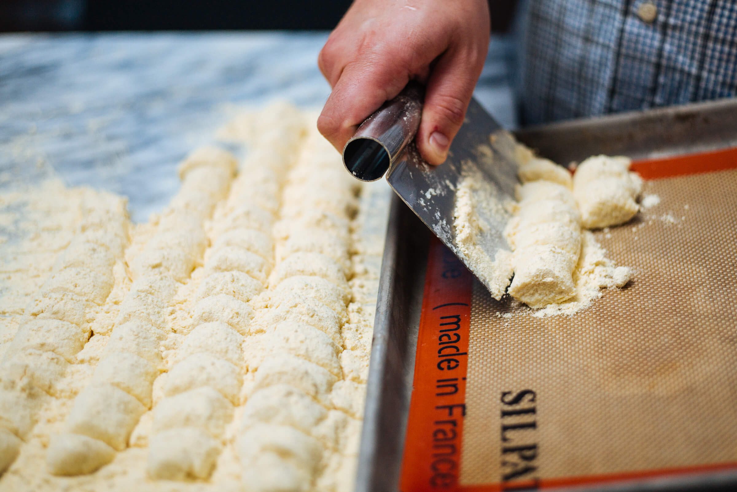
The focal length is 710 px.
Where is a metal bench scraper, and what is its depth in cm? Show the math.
Location: (443, 180)
Edge pixels: (363, 122), (506, 215)
Apparent span = sqrt((506 - 363)**2 + (215 - 122)**2) = 171 px
Actual span ~ 9.0 cm
Depth = focal length * actual span / apparent span = 710 * 9.0 / 171 = 37.4 cm
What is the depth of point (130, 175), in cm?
53.6
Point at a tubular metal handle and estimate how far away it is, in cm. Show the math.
Location: (384, 135)
Edge pixels: (353, 174), (422, 87)
Apparent span = sqrt((422 - 353)**2 + (174 - 87)**2) = 111 px
Actual span ~ 5.7 cm
Depth = focal length * actual span / apparent span = 710 * 5.7 / 111 = 36.5 cm
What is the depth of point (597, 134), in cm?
48.7
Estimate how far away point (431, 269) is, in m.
0.42
